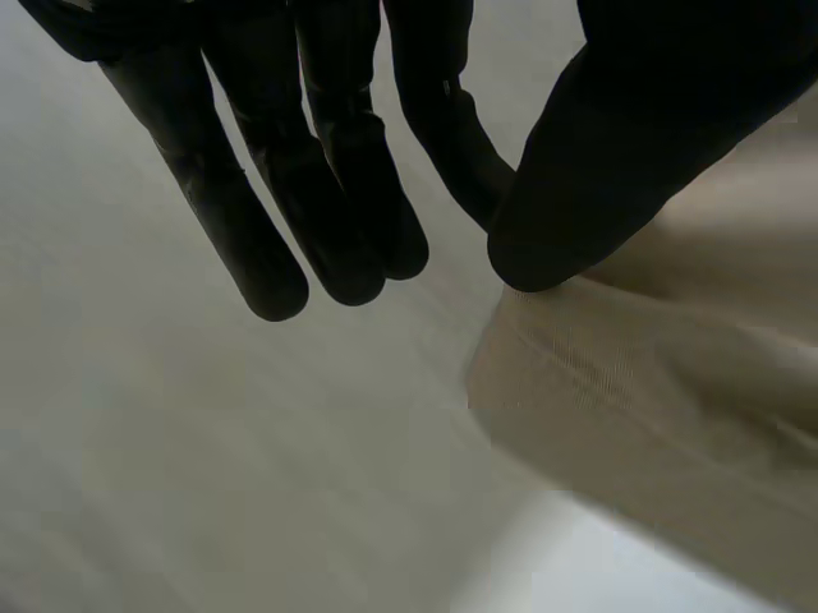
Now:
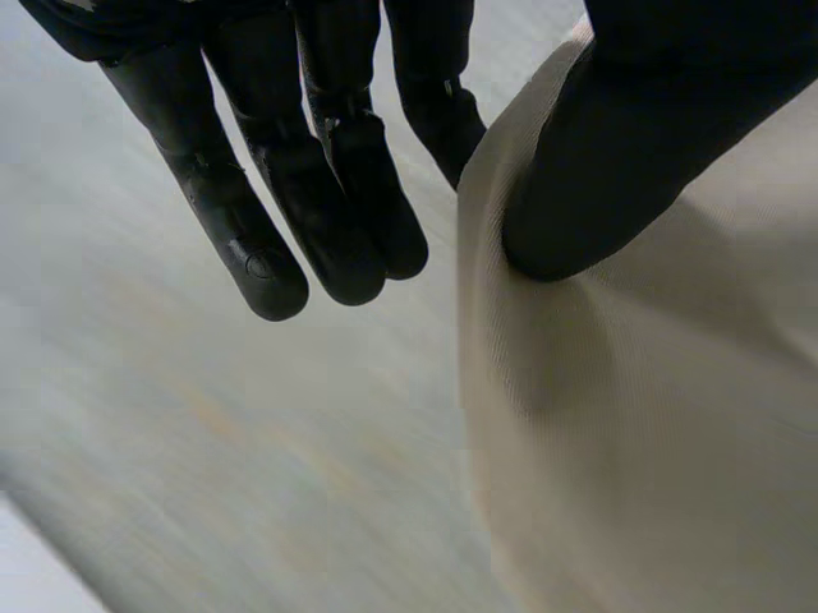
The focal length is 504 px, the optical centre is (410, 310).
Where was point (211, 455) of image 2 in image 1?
[7, 345]
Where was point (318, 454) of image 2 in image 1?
[133, 351]
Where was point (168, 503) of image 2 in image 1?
out of view
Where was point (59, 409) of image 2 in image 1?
out of view
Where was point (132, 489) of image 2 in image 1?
out of view
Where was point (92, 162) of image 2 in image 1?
out of view
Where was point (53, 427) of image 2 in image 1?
out of view
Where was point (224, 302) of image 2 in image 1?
[34, 182]
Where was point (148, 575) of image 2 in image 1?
out of view
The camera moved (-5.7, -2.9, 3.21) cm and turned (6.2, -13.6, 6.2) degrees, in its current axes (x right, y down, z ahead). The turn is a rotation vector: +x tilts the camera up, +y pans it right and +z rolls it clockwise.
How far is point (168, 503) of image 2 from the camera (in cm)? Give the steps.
Match in image 1: out of view, so can't triangulate
Estimated depth ≈ 57.5 cm
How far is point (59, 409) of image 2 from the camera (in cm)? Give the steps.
Match in image 1: out of view, so can't triangulate
Estimated depth ≈ 60.0 cm
